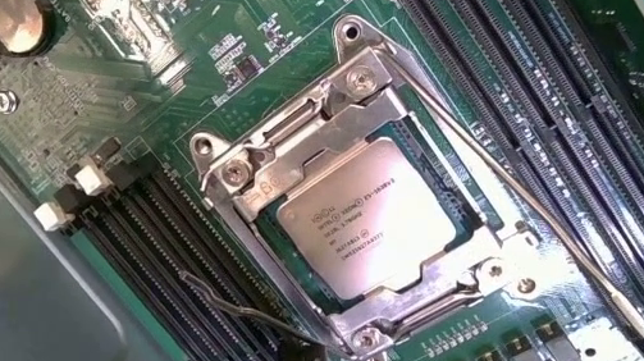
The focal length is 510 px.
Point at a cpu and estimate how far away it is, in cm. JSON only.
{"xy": [366, 218], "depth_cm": 15.1}
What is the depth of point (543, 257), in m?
0.152
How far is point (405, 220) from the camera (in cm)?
14.9
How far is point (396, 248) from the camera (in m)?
0.153
